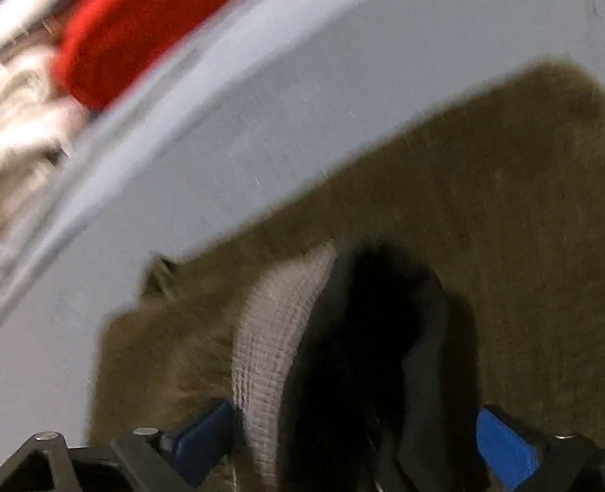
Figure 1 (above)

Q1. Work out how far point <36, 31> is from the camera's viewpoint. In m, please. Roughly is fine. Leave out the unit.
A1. 0.82

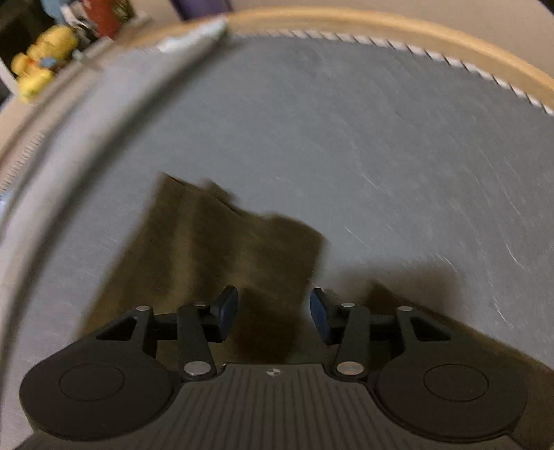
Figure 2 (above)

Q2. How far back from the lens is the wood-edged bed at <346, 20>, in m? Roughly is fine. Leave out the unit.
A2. 0.33

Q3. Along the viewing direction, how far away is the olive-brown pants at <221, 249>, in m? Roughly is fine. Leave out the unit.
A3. 0.21

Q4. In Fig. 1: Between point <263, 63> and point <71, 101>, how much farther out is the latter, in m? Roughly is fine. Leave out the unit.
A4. 0.35

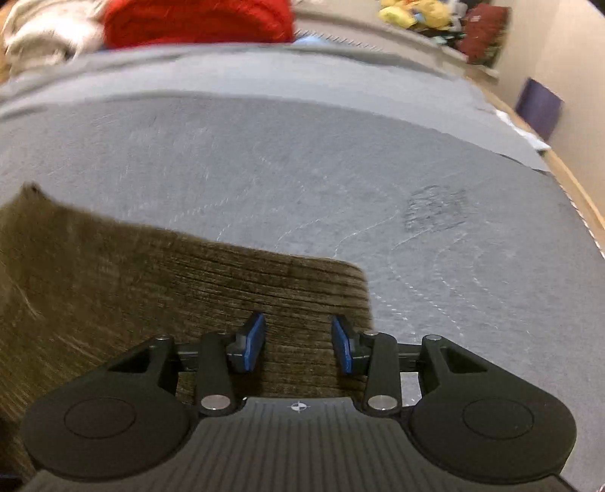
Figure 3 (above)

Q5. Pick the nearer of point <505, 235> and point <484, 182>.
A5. point <505, 235>

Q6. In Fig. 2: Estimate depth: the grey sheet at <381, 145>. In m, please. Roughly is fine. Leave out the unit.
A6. 0.22

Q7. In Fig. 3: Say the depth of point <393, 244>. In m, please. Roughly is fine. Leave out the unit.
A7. 0.25

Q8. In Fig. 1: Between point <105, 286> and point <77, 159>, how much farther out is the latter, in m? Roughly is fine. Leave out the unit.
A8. 0.34

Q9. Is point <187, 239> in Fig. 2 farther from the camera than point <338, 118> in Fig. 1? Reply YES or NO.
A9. NO

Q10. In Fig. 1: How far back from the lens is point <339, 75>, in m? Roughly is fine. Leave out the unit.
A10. 0.42

